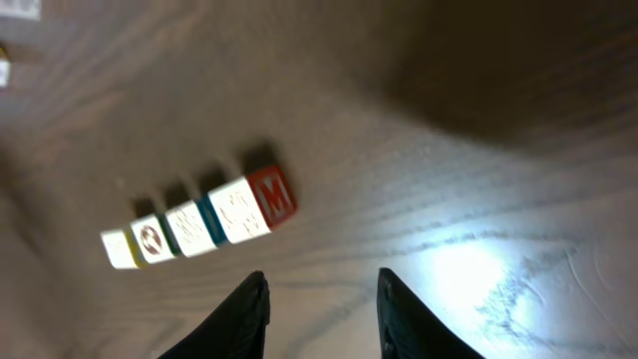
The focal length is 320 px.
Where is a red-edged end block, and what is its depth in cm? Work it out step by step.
Location: (269, 184)
Edge pixels: (262, 170), (285, 220)
Size in the image = sqrt((285 - 262)^2 + (220 - 170)^2) = 55 px
True size: about 2.9 cm
Depth = focal length * true size / size in the image = 320 * 2.9 / 55 = 16.9 cm
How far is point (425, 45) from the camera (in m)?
0.136
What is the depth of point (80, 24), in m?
0.239
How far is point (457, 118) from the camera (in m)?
0.137
